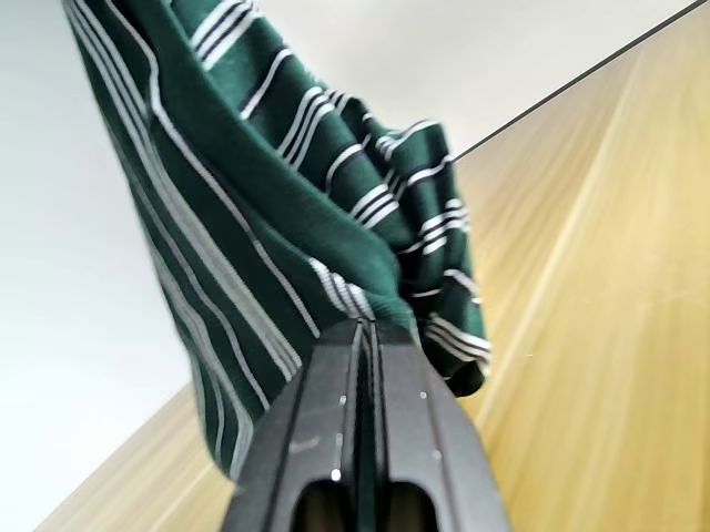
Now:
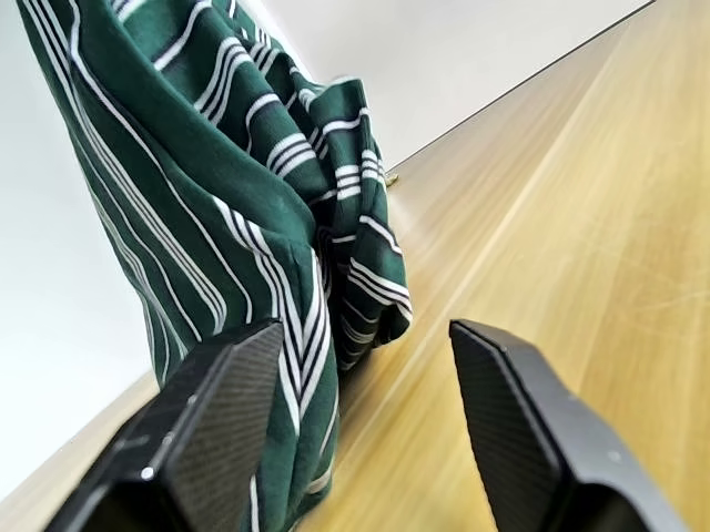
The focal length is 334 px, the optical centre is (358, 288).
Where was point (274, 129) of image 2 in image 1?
[359, 181]
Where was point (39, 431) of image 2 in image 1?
[58, 476]
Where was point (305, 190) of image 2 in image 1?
[392, 243]
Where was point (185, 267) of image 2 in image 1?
[261, 330]
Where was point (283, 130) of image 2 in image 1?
[368, 182]
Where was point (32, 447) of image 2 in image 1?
[51, 493]
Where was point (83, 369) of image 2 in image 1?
[104, 410]
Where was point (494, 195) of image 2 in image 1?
[536, 228]
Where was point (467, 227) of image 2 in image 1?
[513, 262]
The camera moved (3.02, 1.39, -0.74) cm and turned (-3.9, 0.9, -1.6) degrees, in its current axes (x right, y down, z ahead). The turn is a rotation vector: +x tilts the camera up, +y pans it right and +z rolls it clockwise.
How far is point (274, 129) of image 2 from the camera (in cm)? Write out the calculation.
In image 1: (359, 181)
Lens distortion: small
Corrected for the turn = (359, 181) rotated by (3.9, -0.9, 1.6) degrees = (357, 155)
Parallax in x = 357 - 274 = 83 px
Pixels from centre = 357 - 358 = -1 px
Depth = (focal length * move right - pixels from centre * move ahead) / parallax = (334 * 3.02 - (-1) * (-0.74)) / 83 = (1008.68 - 0.74) / 83 = 1007.94 / 83 = 12.1 cm
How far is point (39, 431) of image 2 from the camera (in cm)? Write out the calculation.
In image 1: (58, 476)
Lens distortion: small
Corrected for the turn = (58, 476) rotated by (3.9, -0.9, 1.6) degrees = (54, 441)
Parallax in x = 54 - 39 = 15 px
Pixels from centre = 54 - 358 = -304 px
Depth = (focal length * move right - pixels from centre * move ahead) / parallax = (334 * 3.02 - (-304) * (-0.74)) / 15 = (1008.68 - 224.96) / 15 = 783.72 / 15 = 52.2 cm
